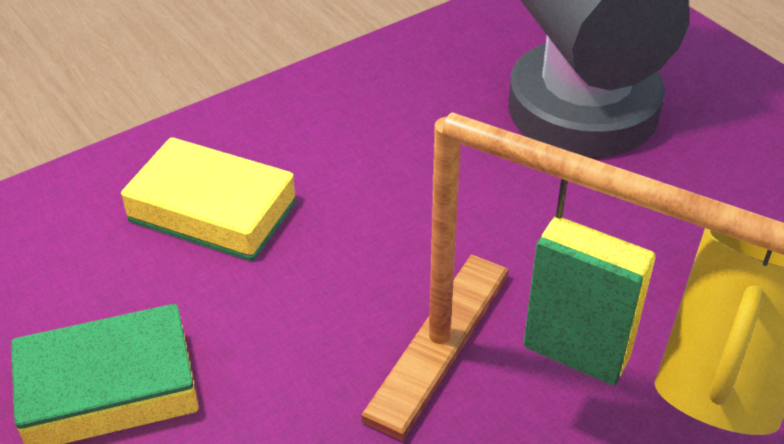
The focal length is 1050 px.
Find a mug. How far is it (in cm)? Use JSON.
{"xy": [708, 333], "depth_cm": 55.1}
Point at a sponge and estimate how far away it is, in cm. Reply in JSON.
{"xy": [586, 299], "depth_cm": 57.5}
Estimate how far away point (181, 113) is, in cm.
89.7
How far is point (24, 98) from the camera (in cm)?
223.4
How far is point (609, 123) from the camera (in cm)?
82.9
